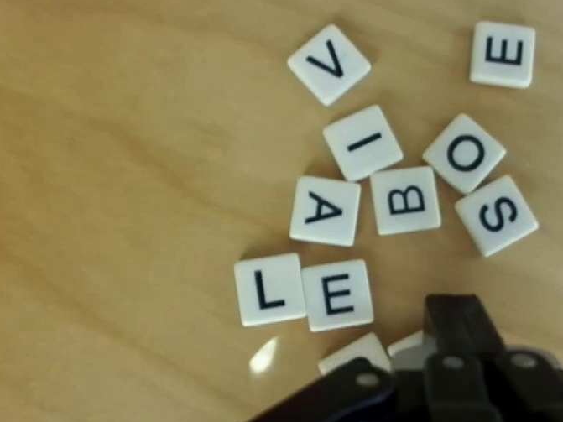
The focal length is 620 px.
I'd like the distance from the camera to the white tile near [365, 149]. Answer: 18 cm
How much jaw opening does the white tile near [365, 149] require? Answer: 2 cm
